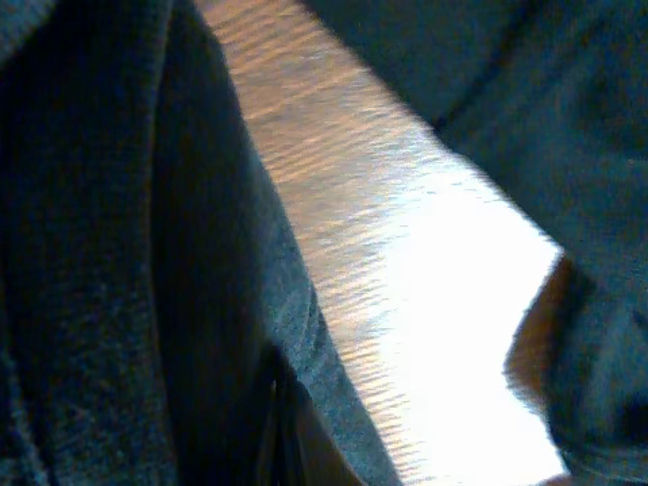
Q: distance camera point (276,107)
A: 9.2 cm
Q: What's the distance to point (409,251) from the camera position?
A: 10.9 cm
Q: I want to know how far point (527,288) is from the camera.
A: 11.7 cm
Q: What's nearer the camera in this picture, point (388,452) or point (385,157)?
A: point (385,157)
